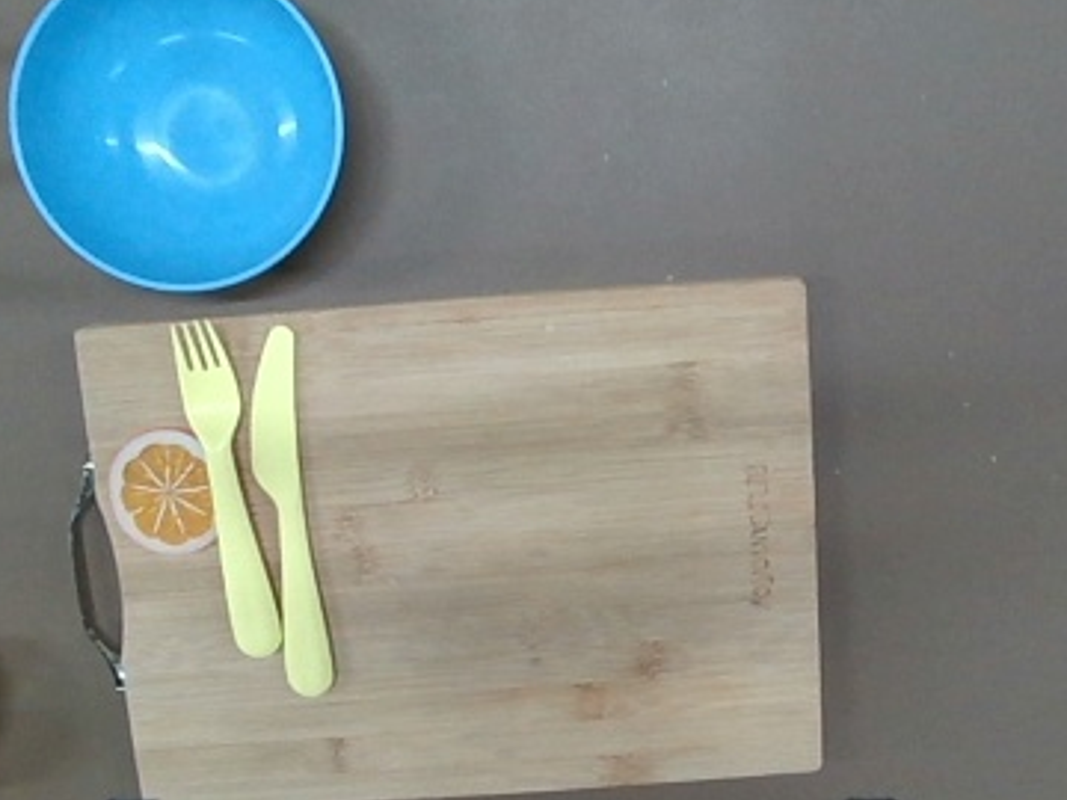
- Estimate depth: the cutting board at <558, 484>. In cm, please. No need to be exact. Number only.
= 53
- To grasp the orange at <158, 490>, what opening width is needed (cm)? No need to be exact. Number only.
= 5
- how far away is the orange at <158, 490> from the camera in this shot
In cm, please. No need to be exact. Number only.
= 52
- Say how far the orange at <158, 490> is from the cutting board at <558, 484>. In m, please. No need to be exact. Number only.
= 0.18
